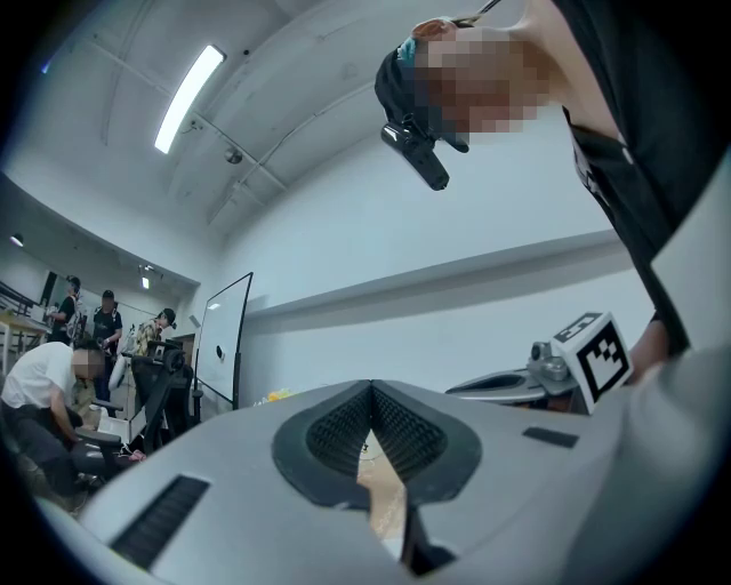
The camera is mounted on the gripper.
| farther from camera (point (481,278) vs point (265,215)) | point (265,215) |
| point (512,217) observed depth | 56.3 cm |
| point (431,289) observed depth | 78.9 cm |
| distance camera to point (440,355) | 68.5 cm |
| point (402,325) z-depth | 80.7 cm |
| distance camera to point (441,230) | 70.5 cm |
